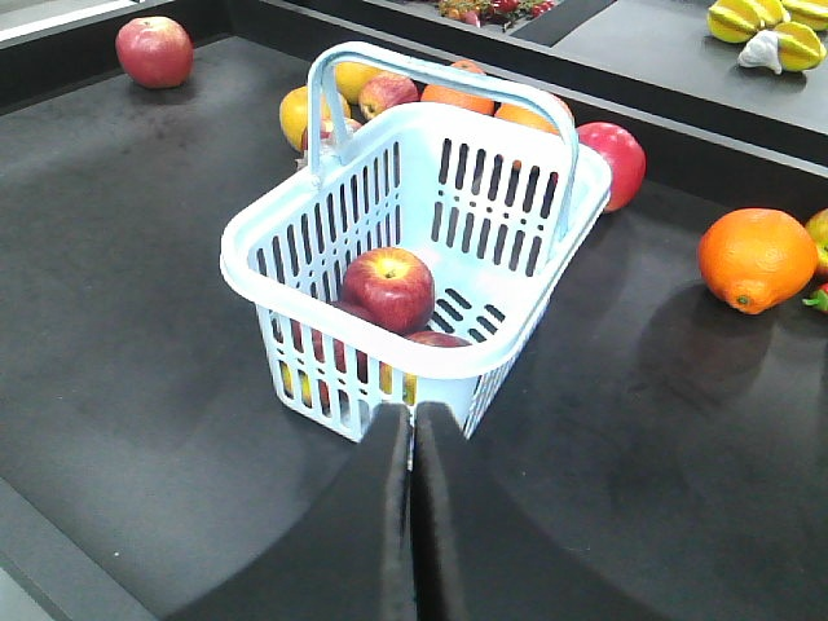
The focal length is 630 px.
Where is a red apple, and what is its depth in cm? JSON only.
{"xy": [386, 281], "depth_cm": 49.7}
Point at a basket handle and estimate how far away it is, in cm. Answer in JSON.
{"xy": [427, 71], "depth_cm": 38.0}
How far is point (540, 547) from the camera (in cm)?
7.2
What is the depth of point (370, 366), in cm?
38.0
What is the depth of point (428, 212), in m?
0.602
